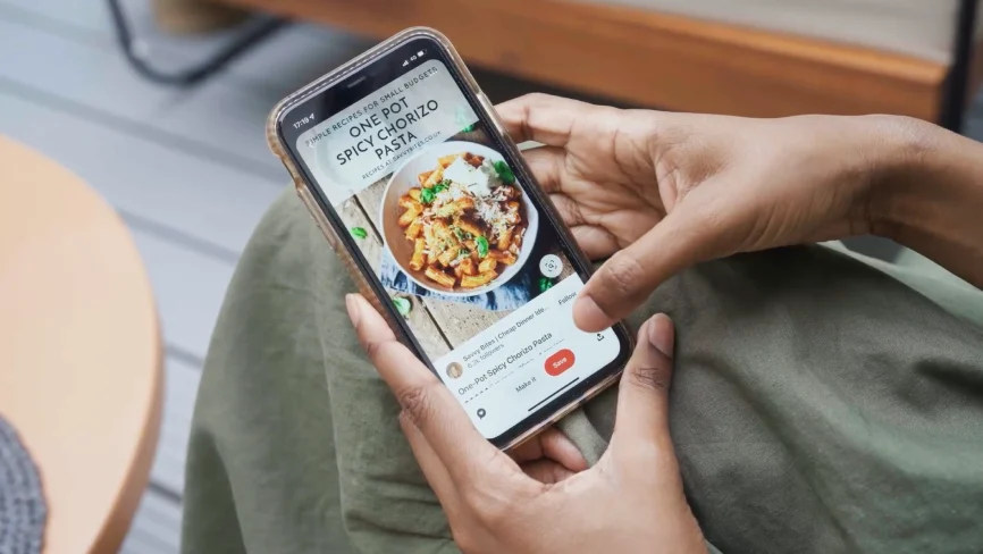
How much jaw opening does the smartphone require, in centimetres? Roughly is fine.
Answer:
7
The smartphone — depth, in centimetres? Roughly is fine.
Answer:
50
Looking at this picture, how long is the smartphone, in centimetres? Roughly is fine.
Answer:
14
